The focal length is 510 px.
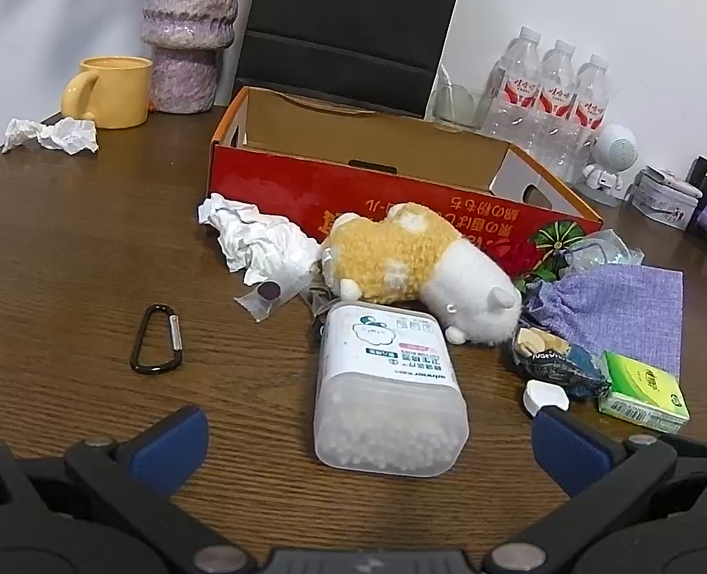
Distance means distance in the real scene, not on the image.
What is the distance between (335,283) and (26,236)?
9.17 inches

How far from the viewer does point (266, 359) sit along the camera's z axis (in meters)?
0.275

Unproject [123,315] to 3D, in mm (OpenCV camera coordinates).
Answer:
(-135, 17, 277)

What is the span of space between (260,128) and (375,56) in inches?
7.24

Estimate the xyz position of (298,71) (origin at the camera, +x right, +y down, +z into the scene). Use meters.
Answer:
(-0.071, -0.275, 0.611)

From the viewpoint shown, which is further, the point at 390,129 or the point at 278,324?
the point at 390,129

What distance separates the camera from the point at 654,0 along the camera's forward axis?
0.642 metres

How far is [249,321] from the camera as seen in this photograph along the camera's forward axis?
300 millimetres

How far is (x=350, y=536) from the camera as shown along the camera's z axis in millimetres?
193

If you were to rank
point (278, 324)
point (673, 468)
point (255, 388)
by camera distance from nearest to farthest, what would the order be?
1. point (673, 468)
2. point (255, 388)
3. point (278, 324)

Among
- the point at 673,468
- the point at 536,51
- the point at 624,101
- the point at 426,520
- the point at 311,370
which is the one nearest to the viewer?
the point at 673,468

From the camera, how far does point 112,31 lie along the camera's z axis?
661 mm

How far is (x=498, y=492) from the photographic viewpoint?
0.748 ft

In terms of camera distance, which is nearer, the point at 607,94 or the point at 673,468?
the point at 673,468

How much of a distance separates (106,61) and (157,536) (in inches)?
25.91

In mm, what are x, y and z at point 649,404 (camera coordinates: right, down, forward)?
(189, 76, 282)

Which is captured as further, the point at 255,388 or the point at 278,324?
the point at 278,324

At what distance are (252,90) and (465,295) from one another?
357 millimetres

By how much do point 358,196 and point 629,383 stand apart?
0.754 feet

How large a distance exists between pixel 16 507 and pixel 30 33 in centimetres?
88.1

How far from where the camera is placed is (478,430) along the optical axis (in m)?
0.264

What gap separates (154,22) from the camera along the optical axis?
55.8 cm

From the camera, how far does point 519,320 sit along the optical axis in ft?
1.133
